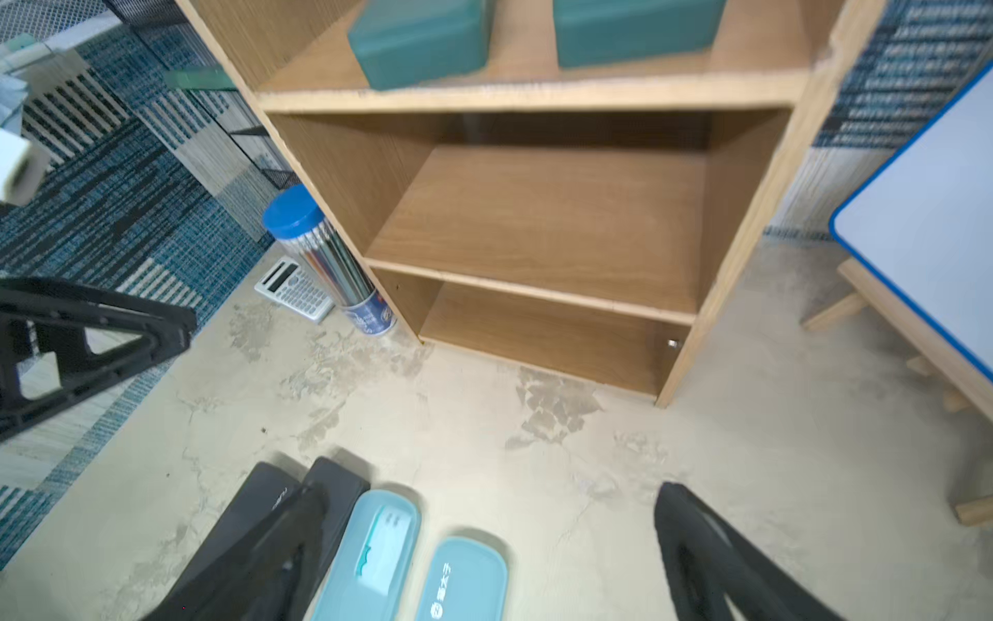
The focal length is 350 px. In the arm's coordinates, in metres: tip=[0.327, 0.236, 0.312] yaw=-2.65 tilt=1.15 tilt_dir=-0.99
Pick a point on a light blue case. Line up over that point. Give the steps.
Light blue case: pixel (367, 576)
Going straight down, the gripper lands at: (551, 582)
Error right in the picture ≈ -0.177 m
Error up in the picture ≈ 0.003 m
Picture right, in the arm's axes = (cos(yaw), sin(yaw)) = (cos(-2.65), sin(-2.65)) = (-0.882, -0.472)
Picture up, in the arm's axes = (-sin(yaw), cos(yaw)) = (0.472, -0.882)
Move = error right × picture right + error up × picture up = -0.177 × (-0.882, -0.472) + 0.003 × (0.472, -0.882) = (0.158, 0.081) m
Goal = tip + move = (0.327, 0.236) + (0.158, 0.081) = (0.485, 0.317) m
Distance to move = √(0.158² + 0.081²) = 0.178 m
Lined up before the move (within 0.02 m)? 0.178 ≥ 0.02, so no
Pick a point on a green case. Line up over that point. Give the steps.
Green case: pixel (605, 31)
Going straight down, the gripper lands at: (551, 582)
Error right in the picture ≈ 0.058 m
Error up in the picture ≈ 0.164 m
Picture right, in the arm's axes = (cos(yaw), sin(yaw)) = (cos(-2.65), sin(-2.65)) = (-0.882, -0.472)
Picture up, in the arm's axes = (-sin(yaw), cos(yaw)) = (0.472, -0.882)
Move = error right × picture right + error up × picture up = 0.058 × (-0.882, -0.472) + 0.164 × (0.472, -0.882) = (0.026, -0.172) m
Goal = tip + move = (0.327, 0.236) + (0.026, -0.172) = (0.353, 0.064) m
Distance to move = √(0.026² + (-0.172)²) = 0.174 m
Lined up before the move (within 0.02 m)? 0.174 ≥ 0.02, so no
